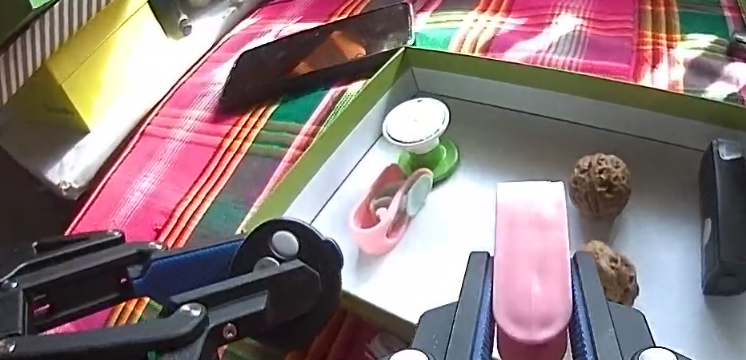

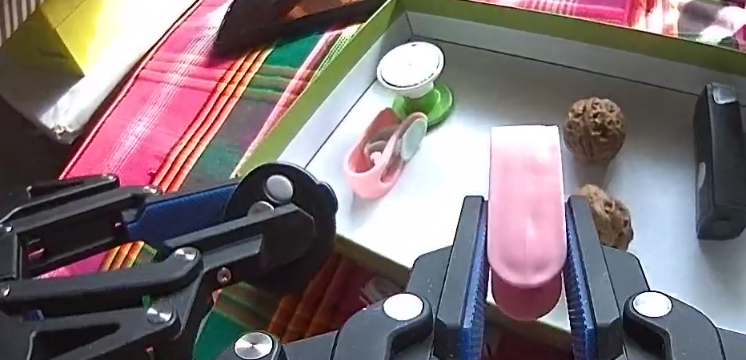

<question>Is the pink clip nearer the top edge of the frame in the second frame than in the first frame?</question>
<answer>yes</answer>
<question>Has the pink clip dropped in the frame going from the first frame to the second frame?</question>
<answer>no</answer>
